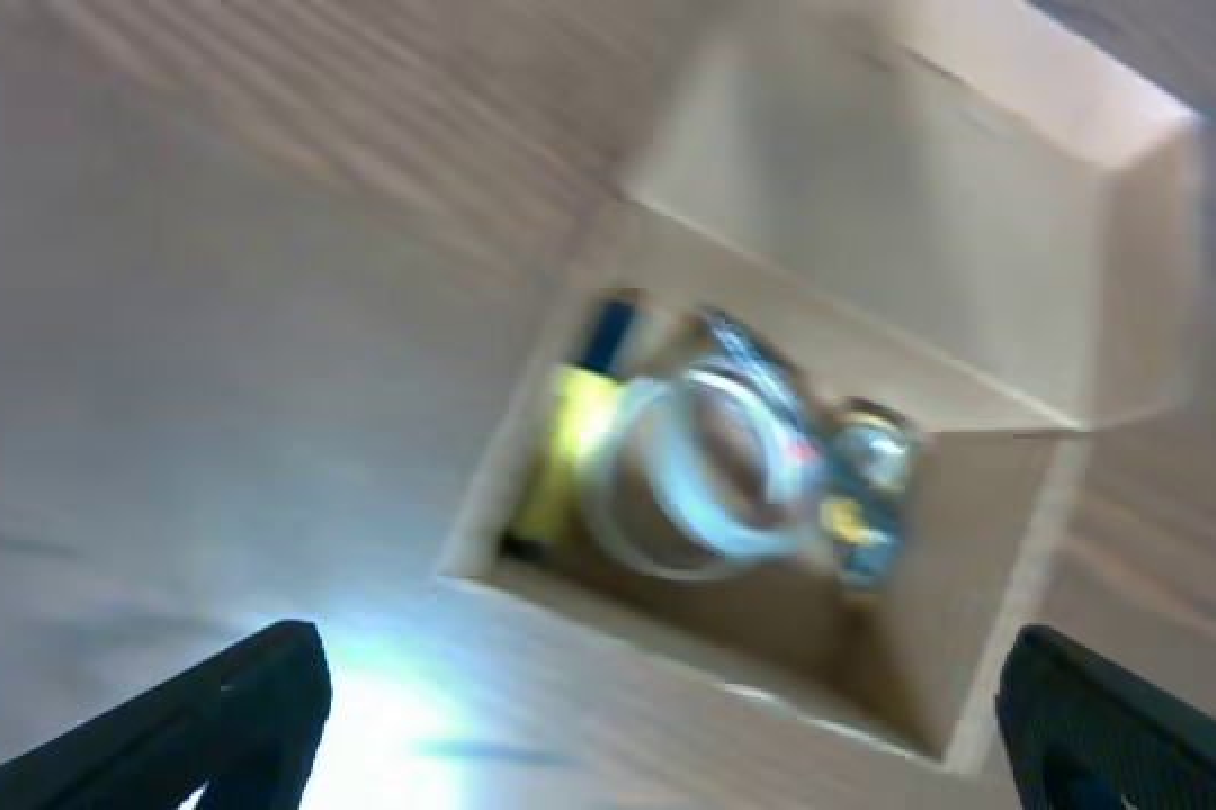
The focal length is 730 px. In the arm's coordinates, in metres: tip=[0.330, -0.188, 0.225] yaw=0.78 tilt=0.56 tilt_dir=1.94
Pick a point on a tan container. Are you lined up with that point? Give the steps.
Tan container: pixel (910, 187)
Going straight down, the gripper lands at: (527, 514)
Gap right in the picture: about 0.136 m
Gap up in the picture: about 0.129 m
Picture right, in the arm's axes = (cos(yaw), sin(yaw)) = (cos(0.78), sin(0.78)) = (0.711, 0.703)
Picture up, in the arm's axes = (-sin(yaw), cos(yaw)) = (-0.703, 0.711)
Move = gap right * picture right + gap up * picture up = 0.136 * (0.711, 0.703) + 0.129 * (-0.703, 0.711) = (0.006, 0.187) m
Target = tip + move = (0.330, -0.188) + (0.006, 0.187) = (0.336, -0.001) m
Distance to move = sqrt(0.006^2 + 0.187^2) = 0.187 m
Lined up (within 0.02 m)? 0.187 >= 0.02, so no
